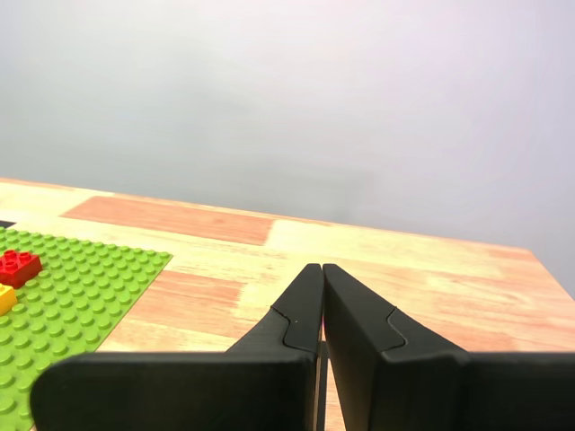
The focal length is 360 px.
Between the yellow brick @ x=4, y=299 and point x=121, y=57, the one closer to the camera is the yellow brick @ x=4, y=299.
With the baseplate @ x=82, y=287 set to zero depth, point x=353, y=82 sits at 22 inches.
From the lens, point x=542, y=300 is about 16 inches away.
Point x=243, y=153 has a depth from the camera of 40 inches.
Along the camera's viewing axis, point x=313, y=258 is 17 inches out.
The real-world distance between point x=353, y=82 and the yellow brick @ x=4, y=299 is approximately 32 inches.
